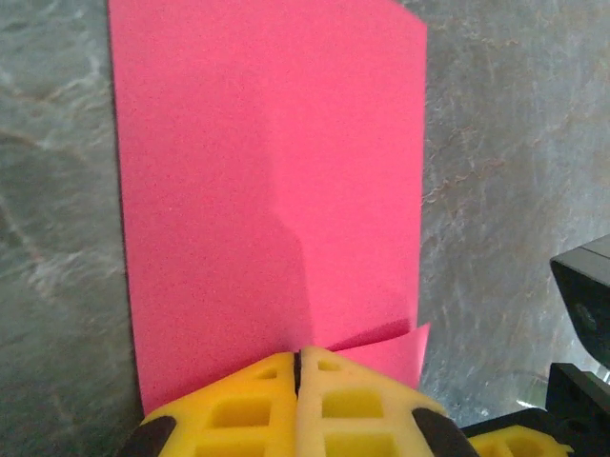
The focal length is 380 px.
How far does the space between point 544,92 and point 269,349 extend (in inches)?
9.36

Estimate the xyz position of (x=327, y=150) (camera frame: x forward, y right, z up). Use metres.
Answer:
(0.100, 0.007, 0.021)

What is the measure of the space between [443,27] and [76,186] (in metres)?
0.139

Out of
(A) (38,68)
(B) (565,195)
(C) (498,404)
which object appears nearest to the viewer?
(A) (38,68)

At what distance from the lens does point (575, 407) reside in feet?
0.490

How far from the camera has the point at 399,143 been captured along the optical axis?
12.3 centimetres

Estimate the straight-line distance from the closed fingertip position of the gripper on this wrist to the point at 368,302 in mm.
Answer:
31

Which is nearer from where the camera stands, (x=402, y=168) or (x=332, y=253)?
(x=332, y=253)

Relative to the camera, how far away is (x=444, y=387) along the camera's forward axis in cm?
15.7

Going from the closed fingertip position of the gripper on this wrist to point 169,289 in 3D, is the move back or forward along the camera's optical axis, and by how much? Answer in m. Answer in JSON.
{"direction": "back", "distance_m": 0.021}

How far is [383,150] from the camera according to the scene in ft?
0.383

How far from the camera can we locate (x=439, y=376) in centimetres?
15.3

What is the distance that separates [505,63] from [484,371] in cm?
15.3

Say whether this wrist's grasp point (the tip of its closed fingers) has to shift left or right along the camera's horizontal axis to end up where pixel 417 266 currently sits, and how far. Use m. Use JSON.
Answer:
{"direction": "right", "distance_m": 0.041}

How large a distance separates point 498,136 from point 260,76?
0.143 metres

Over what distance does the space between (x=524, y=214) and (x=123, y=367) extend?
0.220m

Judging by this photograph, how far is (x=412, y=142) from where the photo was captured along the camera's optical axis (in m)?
0.128

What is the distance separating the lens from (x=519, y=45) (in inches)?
7.66

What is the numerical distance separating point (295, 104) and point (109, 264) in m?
0.056

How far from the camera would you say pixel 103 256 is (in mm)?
65

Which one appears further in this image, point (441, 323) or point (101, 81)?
point (441, 323)

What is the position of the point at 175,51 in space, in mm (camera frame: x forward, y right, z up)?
(71, -24, 34)

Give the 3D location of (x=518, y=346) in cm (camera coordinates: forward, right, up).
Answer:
(21.8, 12.8, -6.9)

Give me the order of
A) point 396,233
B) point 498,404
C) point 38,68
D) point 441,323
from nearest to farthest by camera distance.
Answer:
point 38,68
point 396,233
point 441,323
point 498,404

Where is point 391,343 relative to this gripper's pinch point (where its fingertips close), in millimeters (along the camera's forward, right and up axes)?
(28, 28, -2)

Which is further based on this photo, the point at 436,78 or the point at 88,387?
the point at 436,78

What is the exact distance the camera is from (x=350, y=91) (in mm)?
105
